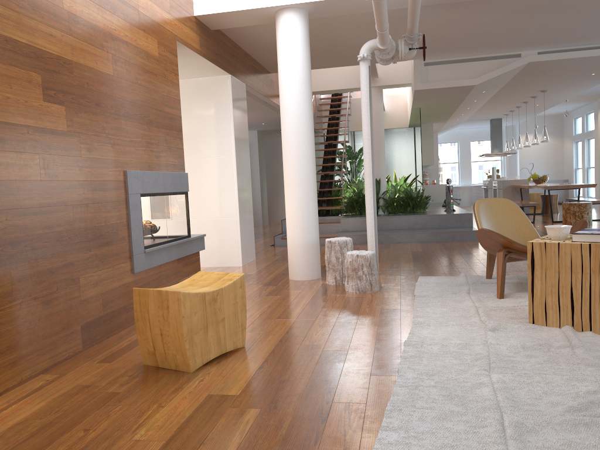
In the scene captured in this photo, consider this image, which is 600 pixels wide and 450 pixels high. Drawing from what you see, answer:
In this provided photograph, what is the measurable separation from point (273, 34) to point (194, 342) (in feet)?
14.5

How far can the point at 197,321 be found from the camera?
269cm

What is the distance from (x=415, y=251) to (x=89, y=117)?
464 centimetres

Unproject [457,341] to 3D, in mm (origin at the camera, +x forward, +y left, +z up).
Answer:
(2932, -888, -656)

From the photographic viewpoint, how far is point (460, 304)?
3.78 metres

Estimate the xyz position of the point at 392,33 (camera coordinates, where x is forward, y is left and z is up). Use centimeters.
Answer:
(628, -112, 231)

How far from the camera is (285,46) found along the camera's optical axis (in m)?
4.98

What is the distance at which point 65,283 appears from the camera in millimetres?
2978

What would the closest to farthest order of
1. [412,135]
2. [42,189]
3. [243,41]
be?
[42,189]
[243,41]
[412,135]

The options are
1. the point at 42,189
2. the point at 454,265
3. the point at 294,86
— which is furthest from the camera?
the point at 454,265

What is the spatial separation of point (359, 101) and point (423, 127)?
6.00ft

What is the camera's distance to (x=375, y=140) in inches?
355

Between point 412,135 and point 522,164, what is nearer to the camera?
point 412,135

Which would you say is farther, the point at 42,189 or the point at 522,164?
the point at 522,164

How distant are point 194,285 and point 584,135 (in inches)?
564

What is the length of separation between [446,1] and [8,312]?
179 inches

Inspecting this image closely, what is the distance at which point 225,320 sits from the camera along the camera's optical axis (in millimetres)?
2898

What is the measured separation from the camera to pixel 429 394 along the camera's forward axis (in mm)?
2234

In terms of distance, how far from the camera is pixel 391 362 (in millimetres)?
2660

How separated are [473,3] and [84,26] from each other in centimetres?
390

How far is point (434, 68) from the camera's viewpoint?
25.5ft

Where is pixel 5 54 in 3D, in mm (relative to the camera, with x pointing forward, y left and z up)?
(2582, 1463, 846)

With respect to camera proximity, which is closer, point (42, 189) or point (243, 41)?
point (42, 189)
